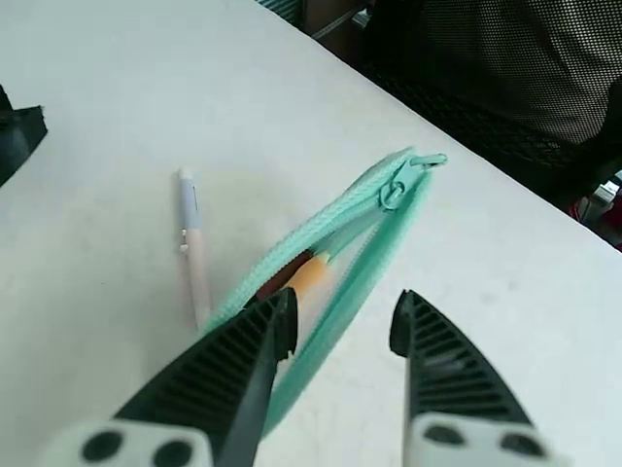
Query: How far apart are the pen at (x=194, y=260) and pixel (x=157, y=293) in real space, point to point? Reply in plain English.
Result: About 3.5 centimeters apart.
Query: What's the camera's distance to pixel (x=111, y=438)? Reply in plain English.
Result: 7.5 centimeters.
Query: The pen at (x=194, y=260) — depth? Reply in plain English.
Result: Close to 32.8 centimeters.
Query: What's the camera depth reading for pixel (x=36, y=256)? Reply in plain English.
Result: 30.5 centimeters, roughly.
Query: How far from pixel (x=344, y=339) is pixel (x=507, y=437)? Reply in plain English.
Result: That's roughly 26.4 centimeters.
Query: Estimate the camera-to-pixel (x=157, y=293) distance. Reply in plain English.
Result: 31.5 centimeters.
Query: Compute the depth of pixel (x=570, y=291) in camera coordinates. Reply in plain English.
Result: About 40.9 centimeters.
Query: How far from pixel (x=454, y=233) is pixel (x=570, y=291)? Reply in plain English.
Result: It's about 12.2 centimeters.
